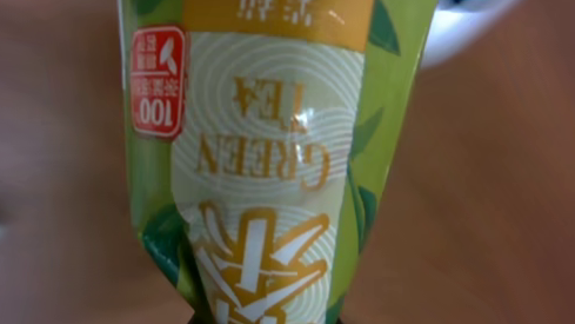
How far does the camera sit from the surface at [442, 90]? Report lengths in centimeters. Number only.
25.6

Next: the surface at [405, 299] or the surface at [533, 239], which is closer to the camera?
surface at [405, 299]

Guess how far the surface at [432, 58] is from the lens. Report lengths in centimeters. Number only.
24.8

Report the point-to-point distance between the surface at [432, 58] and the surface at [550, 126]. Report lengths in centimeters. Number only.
13.4

